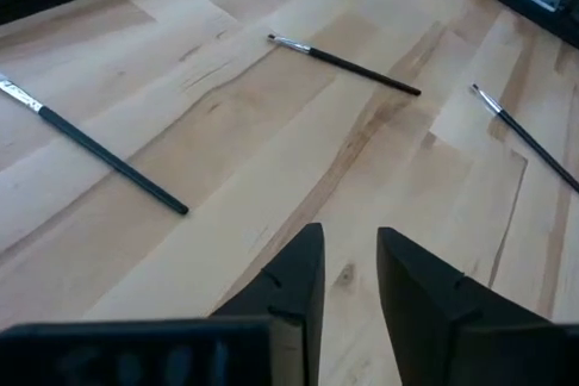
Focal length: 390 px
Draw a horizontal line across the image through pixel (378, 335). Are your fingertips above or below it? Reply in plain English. The fingertips appear above pixel (378, 335) in the image.
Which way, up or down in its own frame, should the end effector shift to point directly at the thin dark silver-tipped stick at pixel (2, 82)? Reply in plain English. To aim directly at the thin dark silver-tipped stick at pixel (2, 82), the end effector must shift, in its own frame, up.
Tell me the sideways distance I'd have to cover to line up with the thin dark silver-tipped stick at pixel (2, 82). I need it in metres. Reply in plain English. The horizontal offset in the image from the tool tip to the thin dark silver-tipped stick at pixel (2, 82) is 0.194m left.
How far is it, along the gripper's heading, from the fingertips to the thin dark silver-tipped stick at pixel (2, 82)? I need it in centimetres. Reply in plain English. The along-axis distance from the fingertips to the thin dark silver-tipped stick at pixel (2, 82) works out to 12.8cm.
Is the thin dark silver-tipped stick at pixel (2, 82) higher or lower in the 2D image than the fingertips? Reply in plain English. The thin dark silver-tipped stick at pixel (2, 82) is higher in the 2D image.
